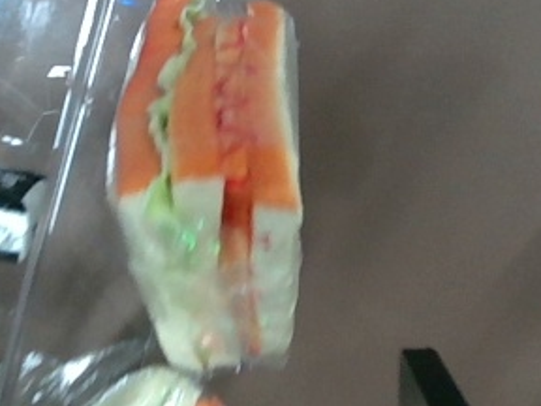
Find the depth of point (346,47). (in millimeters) Estimated at 429 millimeters.
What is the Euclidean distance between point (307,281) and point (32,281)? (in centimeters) Straight line: 16.7 centimeters.
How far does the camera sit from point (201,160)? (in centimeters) About 18.3 centimeters.
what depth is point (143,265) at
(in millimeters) Roughly 225 millimeters from the viewpoint.
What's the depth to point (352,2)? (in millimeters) Depth: 422 millimeters.
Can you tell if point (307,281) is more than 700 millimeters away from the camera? nope
